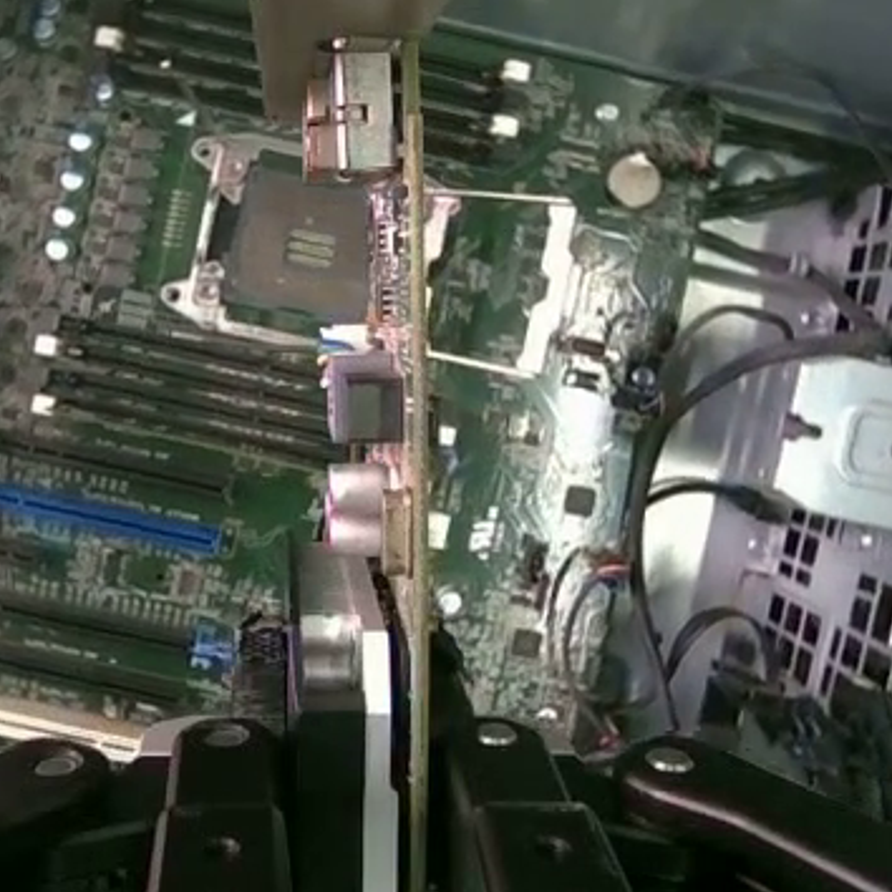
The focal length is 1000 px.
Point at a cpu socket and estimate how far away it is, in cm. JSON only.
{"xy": [283, 240], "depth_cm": 37.3}
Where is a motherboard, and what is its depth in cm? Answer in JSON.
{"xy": [109, 291], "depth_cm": 37.5}
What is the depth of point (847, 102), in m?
0.351
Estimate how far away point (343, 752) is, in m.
0.110
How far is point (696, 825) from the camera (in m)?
0.093
